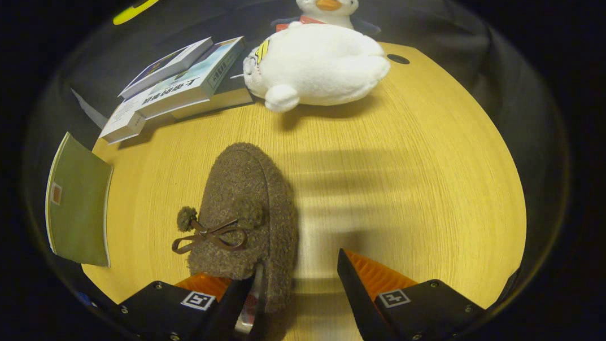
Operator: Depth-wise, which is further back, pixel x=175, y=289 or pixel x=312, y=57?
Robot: pixel x=312, y=57
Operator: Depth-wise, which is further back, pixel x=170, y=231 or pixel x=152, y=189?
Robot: pixel x=152, y=189
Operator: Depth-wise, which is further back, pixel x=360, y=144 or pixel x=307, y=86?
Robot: pixel x=360, y=144
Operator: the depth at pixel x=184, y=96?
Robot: about 214 mm
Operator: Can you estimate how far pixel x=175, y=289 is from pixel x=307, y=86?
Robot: about 226 mm
